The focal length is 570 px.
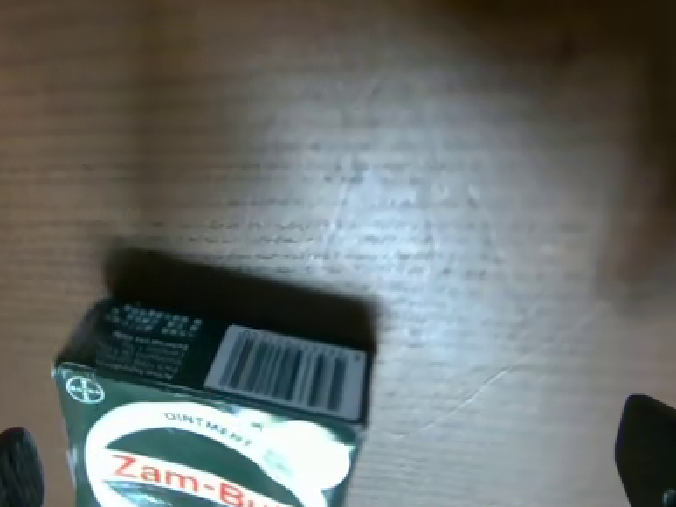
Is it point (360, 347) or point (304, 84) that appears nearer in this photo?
point (304, 84)

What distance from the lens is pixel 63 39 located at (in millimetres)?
99

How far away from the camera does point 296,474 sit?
114 millimetres

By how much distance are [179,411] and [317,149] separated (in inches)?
2.26

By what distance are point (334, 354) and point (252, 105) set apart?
0.054 m

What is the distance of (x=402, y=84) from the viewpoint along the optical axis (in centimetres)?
9.6

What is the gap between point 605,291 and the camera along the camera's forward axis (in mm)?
111

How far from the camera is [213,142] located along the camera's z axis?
0.346 ft

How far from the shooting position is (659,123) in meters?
0.093

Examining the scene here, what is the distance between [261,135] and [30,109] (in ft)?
0.153

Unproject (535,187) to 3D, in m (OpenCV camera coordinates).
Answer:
(0.035, -0.012, 0.102)

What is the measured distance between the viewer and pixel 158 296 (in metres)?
0.127

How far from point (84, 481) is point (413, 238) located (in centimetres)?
9.3

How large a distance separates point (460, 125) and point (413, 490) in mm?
98

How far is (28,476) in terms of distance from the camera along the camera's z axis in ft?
0.284

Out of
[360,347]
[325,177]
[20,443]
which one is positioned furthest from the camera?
[360,347]

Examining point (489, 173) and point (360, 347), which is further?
point (360, 347)

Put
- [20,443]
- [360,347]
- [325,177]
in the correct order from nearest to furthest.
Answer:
1. [20,443]
2. [325,177]
3. [360,347]

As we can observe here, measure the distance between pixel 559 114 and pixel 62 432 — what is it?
0.152m

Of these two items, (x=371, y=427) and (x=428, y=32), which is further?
(x=371, y=427)

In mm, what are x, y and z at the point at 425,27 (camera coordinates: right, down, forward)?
(14, -36, 90)

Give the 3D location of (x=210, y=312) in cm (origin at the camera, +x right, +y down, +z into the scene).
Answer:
(-2.9, 1.3, 12.8)

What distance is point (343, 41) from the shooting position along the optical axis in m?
0.093
